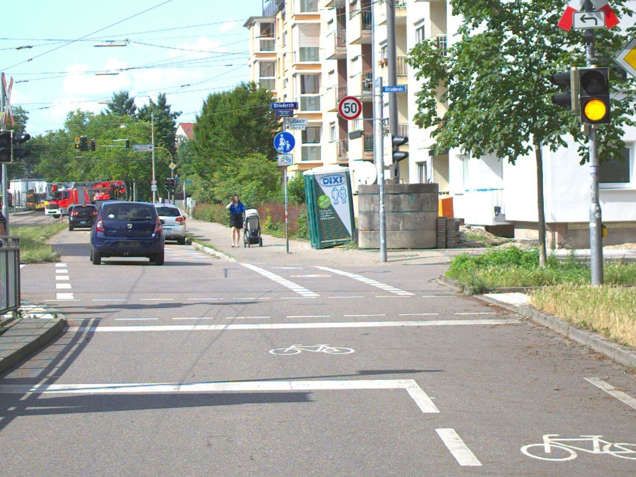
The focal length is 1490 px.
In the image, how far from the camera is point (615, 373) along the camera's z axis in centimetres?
1249

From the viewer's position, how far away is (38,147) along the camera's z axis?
36.1 meters

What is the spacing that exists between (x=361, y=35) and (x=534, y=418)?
66.4 m

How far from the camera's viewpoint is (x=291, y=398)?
1096 centimetres

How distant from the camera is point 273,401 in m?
10.8

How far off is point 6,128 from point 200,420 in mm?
27120

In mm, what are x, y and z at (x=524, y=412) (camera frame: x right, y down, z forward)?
(1437, 1205, 10402)

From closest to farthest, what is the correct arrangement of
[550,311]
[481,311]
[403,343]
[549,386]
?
1. [549,386]
2. [403,343]
3. [550,311]
4. [481,311]

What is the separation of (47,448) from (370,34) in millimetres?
61325

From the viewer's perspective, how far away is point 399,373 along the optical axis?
41.0ft

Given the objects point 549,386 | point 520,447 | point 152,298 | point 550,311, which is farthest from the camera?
point 152,298

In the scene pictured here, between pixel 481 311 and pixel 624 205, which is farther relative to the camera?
pixel 624 205

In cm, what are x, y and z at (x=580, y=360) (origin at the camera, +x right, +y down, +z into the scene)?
(234, 108, 1333)

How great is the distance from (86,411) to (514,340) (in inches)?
232

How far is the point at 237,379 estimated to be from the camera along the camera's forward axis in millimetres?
12194

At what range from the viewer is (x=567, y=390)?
11425mm

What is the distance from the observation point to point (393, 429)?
31.7 ft

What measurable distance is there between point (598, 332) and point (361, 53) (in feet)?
201

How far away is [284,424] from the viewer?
980 centimetres

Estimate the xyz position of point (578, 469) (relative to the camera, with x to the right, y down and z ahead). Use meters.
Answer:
(1.44, 1.27, 8.27)

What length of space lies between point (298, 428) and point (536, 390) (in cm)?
247

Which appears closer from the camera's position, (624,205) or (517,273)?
(517,273)

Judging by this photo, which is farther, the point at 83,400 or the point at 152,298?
the point at 152,298
